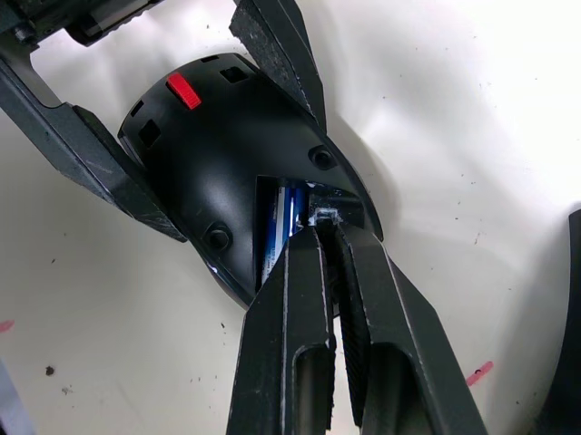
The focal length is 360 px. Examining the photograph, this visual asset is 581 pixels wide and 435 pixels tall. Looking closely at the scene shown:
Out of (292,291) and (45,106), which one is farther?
(45,106)

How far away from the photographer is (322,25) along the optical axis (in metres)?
0.157

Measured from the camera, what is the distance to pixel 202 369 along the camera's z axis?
5.12 inches

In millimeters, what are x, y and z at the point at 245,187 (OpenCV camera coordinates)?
(-13, -8, 110)

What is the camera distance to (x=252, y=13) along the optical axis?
10.9cm

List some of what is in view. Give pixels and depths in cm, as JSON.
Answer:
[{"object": "receiver", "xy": [325, 215], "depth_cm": 11.2}, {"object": "blue-and-silver battery", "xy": [285, 225], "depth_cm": 11.3}]

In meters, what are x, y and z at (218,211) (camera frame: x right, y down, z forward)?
(-0.022, -0.001, 0.111)

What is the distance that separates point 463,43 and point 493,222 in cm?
7.8

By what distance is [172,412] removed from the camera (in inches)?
5.02

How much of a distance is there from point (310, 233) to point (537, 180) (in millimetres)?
101

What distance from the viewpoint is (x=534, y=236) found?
0.133 meters

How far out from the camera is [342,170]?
11.2 cm

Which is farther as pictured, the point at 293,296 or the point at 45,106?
the point at 45,106

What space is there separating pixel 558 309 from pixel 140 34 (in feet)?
0.687

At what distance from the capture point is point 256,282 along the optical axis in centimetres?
10.8

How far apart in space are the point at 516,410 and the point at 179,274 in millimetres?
128

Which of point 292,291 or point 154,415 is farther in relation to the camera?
point 154,415

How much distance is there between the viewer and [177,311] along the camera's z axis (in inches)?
5.32
